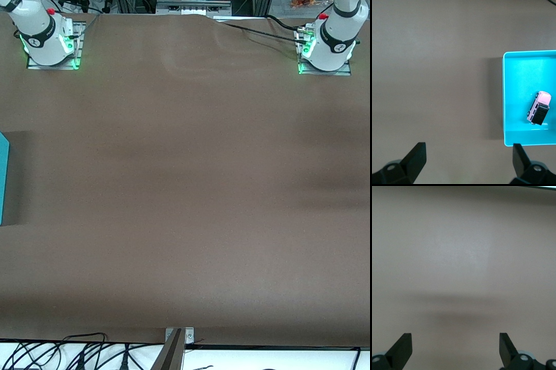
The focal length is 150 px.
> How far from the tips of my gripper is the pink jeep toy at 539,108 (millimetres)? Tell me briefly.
Right now, the pink jeep toy at 539,108 is 440 millimetres from the gripper tips.
